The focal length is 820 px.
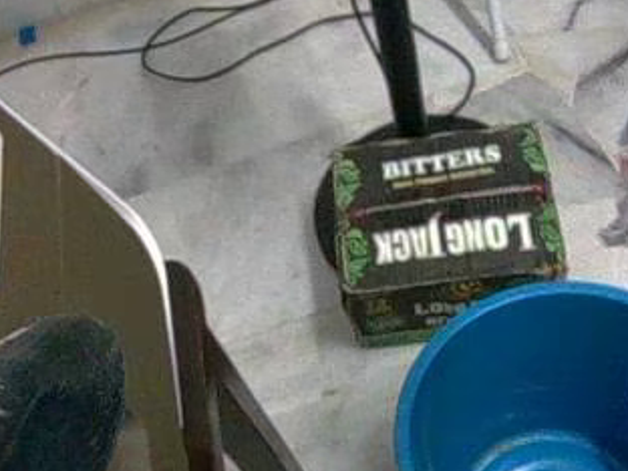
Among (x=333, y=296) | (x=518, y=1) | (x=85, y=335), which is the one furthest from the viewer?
(x=518, y=1)

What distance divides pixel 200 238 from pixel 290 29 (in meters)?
0.40

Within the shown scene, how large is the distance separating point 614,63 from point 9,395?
1177 mm

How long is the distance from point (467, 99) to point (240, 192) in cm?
33.6

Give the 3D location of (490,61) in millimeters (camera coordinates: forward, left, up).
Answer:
(1180, -248, 243)

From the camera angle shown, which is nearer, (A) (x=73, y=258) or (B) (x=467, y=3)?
(A) (x=73, y=258)

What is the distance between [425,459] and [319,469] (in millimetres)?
212

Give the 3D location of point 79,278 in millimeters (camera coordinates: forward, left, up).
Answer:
(332, 95, -18)

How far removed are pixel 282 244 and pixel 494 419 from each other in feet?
1.23

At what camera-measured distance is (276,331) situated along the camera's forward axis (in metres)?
0.99

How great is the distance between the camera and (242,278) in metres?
1.04

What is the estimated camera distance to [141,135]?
1228 mm

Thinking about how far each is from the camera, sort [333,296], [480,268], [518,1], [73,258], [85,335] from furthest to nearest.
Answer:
[518,1] > [333,296] > [480,268] > [73,258] > [85,335]

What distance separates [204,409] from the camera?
1.527ft

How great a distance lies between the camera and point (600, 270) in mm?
956

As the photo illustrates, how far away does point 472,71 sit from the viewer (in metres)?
1.18

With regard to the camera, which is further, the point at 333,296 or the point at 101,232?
the point at 333,296

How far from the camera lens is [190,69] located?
129.3 cm

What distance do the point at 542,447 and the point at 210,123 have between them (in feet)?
2.18

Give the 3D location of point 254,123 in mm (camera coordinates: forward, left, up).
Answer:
(1202, 85, 158)

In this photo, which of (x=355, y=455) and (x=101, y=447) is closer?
(x=101, y=447)

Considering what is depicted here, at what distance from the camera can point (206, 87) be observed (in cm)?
126.5

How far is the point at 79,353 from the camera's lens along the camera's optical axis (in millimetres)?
86
